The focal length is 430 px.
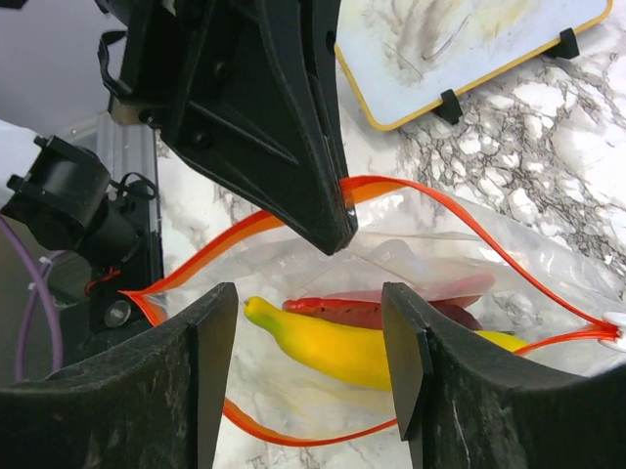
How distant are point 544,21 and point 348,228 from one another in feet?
1.42

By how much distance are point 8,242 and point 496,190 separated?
60.6cm

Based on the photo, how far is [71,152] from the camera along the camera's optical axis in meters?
0.40

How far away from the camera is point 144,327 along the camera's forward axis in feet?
1.44

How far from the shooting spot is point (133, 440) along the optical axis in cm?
6.8

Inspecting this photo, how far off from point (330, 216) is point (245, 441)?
0.27m

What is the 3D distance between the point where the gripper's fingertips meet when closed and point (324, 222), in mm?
27

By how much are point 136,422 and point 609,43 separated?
1.924 feet

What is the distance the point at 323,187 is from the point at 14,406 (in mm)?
122

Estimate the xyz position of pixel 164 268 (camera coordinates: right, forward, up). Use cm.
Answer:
(-16.3, 47.4, -3.7)

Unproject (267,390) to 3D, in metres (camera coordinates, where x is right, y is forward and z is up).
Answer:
(-0.039, 0.367, -0.135)

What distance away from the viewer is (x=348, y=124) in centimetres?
50.7

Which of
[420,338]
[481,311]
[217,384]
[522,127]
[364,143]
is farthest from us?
[364,143]

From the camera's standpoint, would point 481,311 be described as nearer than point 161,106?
No

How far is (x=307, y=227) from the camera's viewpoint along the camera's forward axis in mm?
164

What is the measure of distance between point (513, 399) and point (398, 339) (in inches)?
2.78

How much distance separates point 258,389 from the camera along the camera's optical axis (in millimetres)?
369

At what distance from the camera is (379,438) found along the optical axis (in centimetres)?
32.1

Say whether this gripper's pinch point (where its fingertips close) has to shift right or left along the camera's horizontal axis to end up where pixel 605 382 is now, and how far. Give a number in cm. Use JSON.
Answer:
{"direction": "right", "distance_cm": 2.7}

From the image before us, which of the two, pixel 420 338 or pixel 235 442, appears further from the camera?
pixel 235 442

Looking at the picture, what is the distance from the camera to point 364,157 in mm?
473

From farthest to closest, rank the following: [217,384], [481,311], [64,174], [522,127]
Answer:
[522,127], [64,174], [481,311], [217,384]

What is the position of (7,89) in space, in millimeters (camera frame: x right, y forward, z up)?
(-435, 617, 207)

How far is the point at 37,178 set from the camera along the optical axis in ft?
1.24

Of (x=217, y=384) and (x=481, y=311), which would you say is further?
(x=481, y=311)

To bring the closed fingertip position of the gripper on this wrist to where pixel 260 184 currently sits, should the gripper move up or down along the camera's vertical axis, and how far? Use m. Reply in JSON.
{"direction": "up", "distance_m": 0.040}

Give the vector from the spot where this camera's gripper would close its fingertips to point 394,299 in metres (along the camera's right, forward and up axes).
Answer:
(0.025, -0.024, 0.000)
